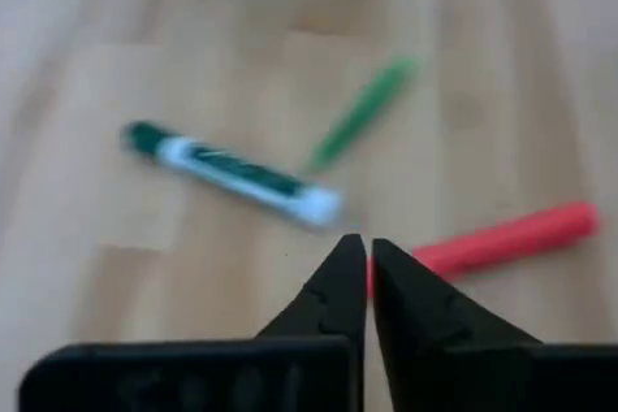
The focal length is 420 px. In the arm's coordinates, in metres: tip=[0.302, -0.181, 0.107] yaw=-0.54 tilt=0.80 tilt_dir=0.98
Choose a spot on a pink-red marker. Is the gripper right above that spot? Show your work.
Pink-red marker: pixel (550, 229)
Spot straight below the gripper: (343, 314)
Error right in the picture: about 0.100 m
Error up in the picture: about 0.038 m
Picture right, in the arm's axes = (cos(yaw), sin(yaw)) = (cos(-0.54), sin(-0.54)) = (0.858, -0.514)
Picture up, in the arm's axes = (-sin(yaw), cos(yaw)) = (0.514, 0.858)
Move = error right * picture right + error up * picture up = 0.100 * (0.858, -0.514) + 0.038 * (0.514, 0.858) = (0.105, -0.019) m
New position = tip + move = (0.302, -0.181) + (0.105, -0.019) = (0.407, -0.200) m
Length of the move = sqrt(0.105^2 + (-0.019)^2) = 0.107 m
Lined up (within 0.02 m)? 0.107 >= 0.02, so no
